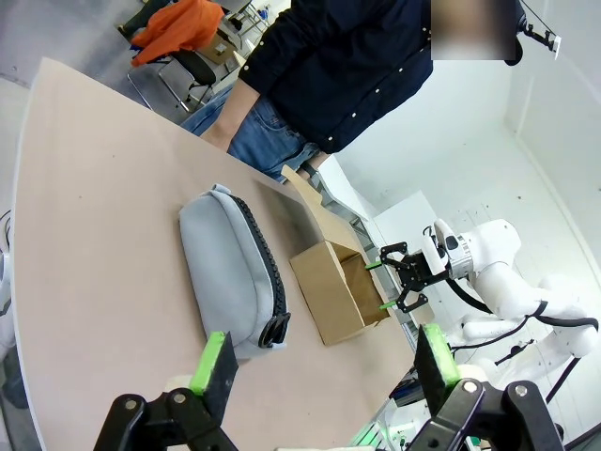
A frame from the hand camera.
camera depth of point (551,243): 289.6 cm.
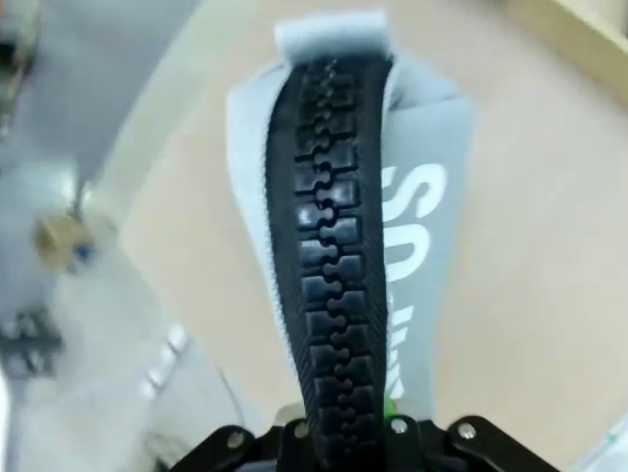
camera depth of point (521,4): 31.5 cm.
